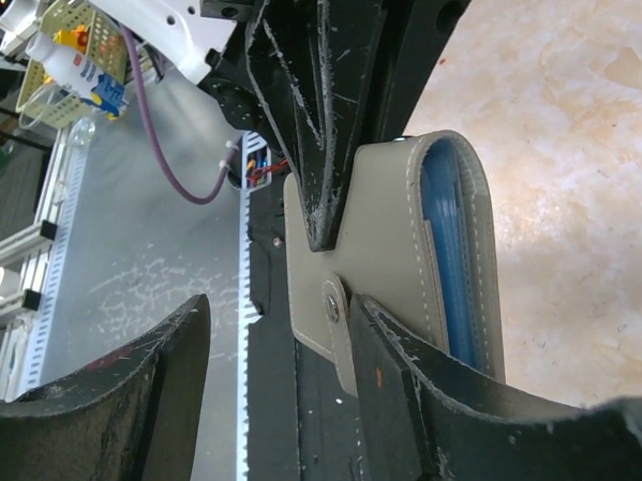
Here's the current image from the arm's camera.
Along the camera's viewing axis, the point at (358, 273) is 14.2 centimeters out.
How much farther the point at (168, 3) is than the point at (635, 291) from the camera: 5.0 centimeters.
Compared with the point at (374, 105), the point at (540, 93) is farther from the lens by 25.9 centimeters.
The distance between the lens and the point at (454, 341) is 11.3 centimeters.
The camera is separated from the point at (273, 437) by 39.2 centimeters.
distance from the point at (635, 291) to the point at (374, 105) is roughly 26.5 centimeters
